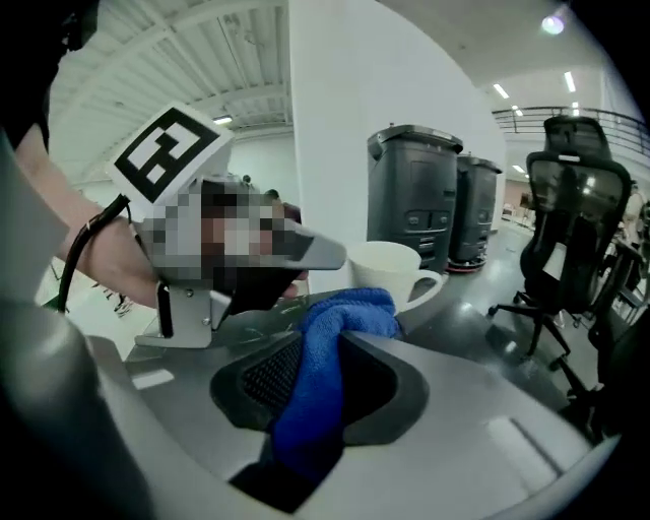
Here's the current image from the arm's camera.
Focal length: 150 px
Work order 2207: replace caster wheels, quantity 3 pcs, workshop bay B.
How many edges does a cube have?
A cube has twelve edges.
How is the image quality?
Slightly soft, with fisheye distortion and dark corners
does the surface at (x=213, y=321) sit closer to the lens than the white ceramic mug located at (x=391, y=272) does
(yes/no)
Yes
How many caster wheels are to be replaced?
3 pcs
Compare the depth of the surface at (x=388, y=121) and the bunched blue microfibre cloth located at (x=345, y=315); which is closer to the camera?
The bunched blue microfibre cloth located at (x=345, y=315) is nearer the lens.
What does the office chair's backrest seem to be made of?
Black mesh
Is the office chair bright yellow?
No, the office chair is black.
